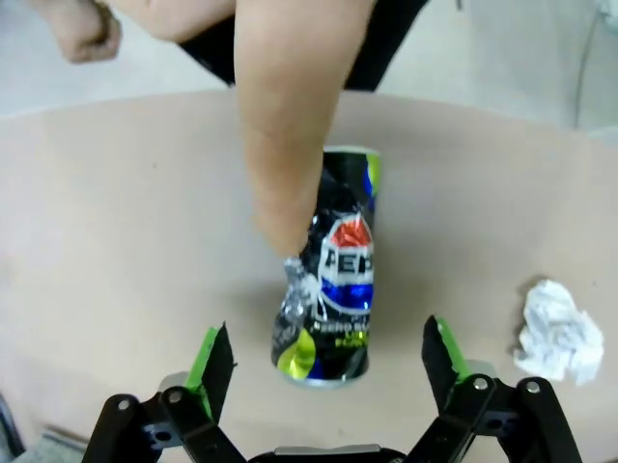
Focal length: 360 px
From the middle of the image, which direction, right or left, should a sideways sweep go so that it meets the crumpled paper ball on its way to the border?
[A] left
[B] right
[B] right

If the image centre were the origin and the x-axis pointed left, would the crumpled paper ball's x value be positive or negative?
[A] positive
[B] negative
[B] negative

